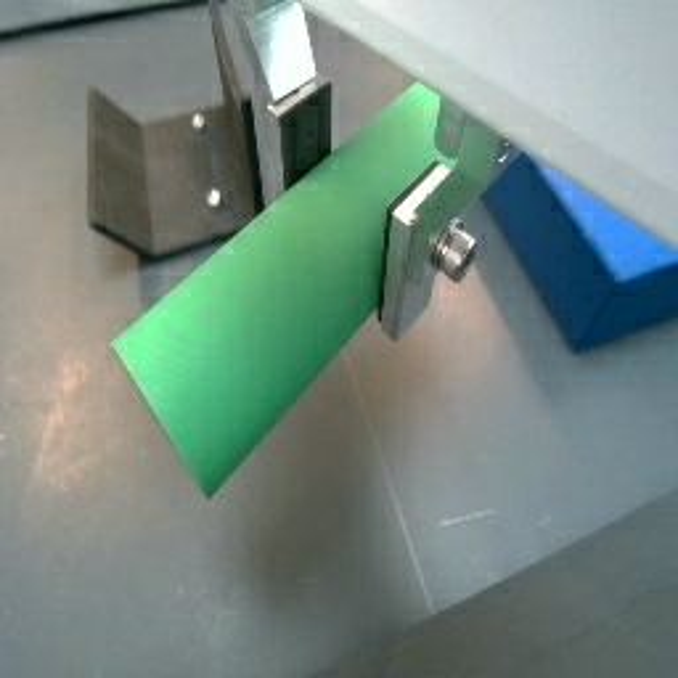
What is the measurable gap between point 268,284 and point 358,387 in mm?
132

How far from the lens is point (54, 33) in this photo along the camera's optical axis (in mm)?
424

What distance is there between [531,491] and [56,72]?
475 mm

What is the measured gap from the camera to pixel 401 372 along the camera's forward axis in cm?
24.0

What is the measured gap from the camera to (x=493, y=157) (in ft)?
0.321

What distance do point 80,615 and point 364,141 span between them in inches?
7.67

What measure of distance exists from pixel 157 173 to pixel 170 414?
0.256 metres

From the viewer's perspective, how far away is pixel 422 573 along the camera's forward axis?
7.53 inches

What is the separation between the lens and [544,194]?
0.805ft

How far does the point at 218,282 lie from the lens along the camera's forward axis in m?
0.112

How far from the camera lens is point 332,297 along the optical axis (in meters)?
0.119

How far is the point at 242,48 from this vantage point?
0.408 meters

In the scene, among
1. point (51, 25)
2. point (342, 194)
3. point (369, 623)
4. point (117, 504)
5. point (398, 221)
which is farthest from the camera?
point (51, 25)

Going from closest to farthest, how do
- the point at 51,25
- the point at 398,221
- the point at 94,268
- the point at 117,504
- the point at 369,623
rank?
1. the point at 398,221
2. the point at 369,623
3. the point at 117,504
4. the point at 94,268
5. the point at 51,25

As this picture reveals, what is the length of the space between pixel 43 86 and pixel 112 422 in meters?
0.297

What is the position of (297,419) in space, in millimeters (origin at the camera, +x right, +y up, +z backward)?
(-18, -33, -227)

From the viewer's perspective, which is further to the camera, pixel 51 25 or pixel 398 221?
pixel 51 25

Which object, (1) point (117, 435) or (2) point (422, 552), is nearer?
(2) point (422, 552)

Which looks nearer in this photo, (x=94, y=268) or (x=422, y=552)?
(x=422, y=552)

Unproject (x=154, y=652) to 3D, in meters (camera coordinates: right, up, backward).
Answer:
(-0.076, -0.102, -0.177)

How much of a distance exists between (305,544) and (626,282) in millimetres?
188

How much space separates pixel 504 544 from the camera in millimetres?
197

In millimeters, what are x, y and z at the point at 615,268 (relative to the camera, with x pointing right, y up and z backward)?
(145, 27, -209)
